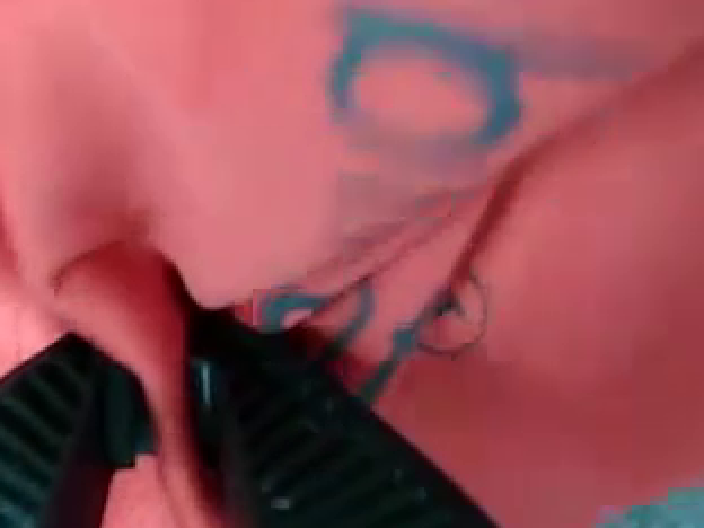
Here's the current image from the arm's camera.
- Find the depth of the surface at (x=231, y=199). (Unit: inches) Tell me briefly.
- Around 4.7 in.
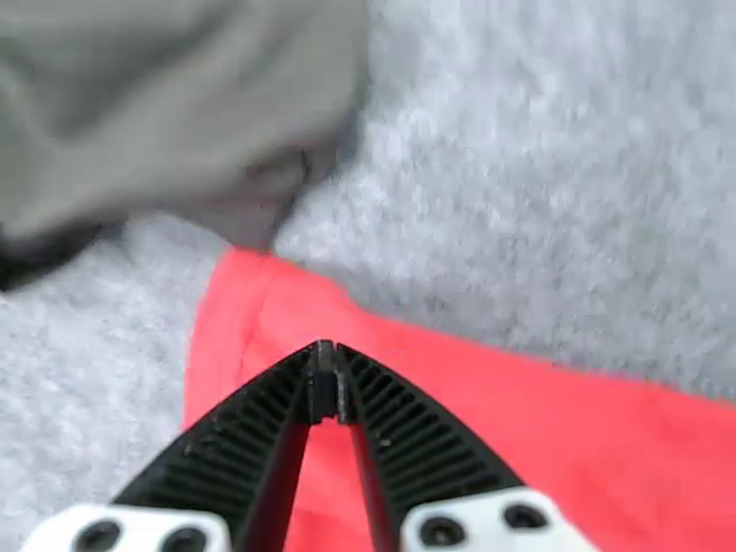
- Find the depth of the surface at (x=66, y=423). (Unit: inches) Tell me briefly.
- Around 6.9 in.
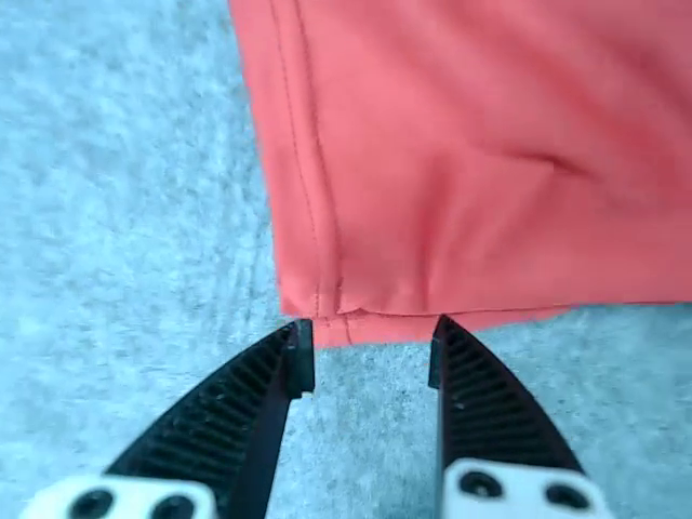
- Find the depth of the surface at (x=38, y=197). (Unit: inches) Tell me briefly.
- Around 6.1 in.
